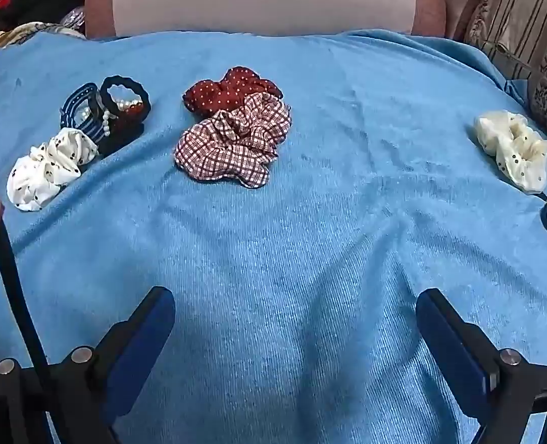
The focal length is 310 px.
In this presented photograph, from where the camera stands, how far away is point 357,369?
0.152 m

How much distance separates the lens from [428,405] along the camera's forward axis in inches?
5.32

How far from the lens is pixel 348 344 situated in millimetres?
161

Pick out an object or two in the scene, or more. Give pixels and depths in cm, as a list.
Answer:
- red dotted scrunchie (231,92): 25.3 cm
- red checked scrunchie (236,142): 24.5 cm
- cream scrunchie (516,150): 25.3 cm
- white dotted scrunchie (49,167): 19.0 cm

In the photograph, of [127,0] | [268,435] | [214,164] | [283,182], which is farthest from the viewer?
[127,0]

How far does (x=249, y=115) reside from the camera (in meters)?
0.238

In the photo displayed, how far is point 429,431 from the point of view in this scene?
0.411 ft

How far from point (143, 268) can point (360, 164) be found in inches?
7.71

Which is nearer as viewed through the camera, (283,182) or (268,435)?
(268,435)

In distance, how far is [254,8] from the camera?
0.481m

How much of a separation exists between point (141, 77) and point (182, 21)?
240 mm

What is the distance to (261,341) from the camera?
0.165m

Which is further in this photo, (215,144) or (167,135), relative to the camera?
(167,135)

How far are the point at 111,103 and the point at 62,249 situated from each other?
5.93 inches

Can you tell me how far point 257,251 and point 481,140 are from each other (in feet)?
0.927

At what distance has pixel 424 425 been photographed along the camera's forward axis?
0.128 meters

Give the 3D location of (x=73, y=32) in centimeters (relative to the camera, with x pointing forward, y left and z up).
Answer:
(47.6, 44.8, 39.8)

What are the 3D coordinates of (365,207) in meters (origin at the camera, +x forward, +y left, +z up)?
(0.232, -0.071, 0.011)
